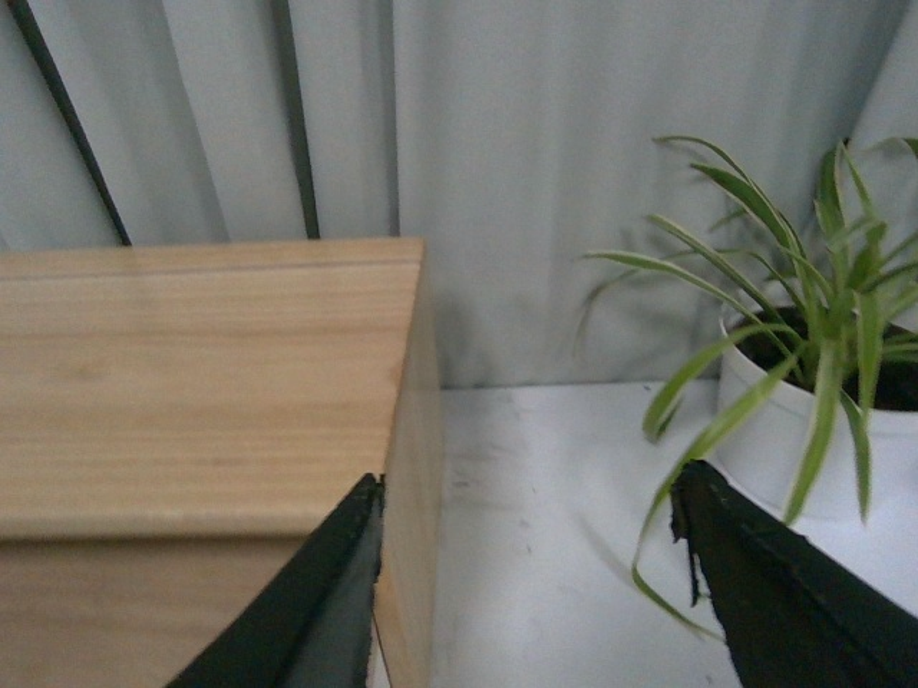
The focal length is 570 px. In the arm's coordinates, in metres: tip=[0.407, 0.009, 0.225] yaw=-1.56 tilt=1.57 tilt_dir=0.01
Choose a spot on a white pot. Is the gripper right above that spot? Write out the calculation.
White pot: at (776, 432)
Spot straight below the gripper: below the image
Gap right in the image ~ 0.224 m
Gap up in the image ~ 0.271 m
Image right, in the arm's axes = (cos(yaw), sin(yaw)) = (cos(-1.56), sin(-1.56)) = (0.011, -1.000)
Image up, in the arm's axes = (-sin(yaw), cos(yaw)) = (1.000, 0.011)
Move = gap right * image right + gap up * image up = 0.224 * (0.011, -1.000) + 0.271 * (1.000, 0.011) = (0.273, -0.221) m
New position = tip + move = (0.407, 0.009) + (0.273, -0.221) = (0.680, -0.212) m
Length of the move = sqrt(0.273**2 + (-0.221)**2) = 0.351 m
Lined up (within 0.02 m)? 0.351 >= 0.02, so no
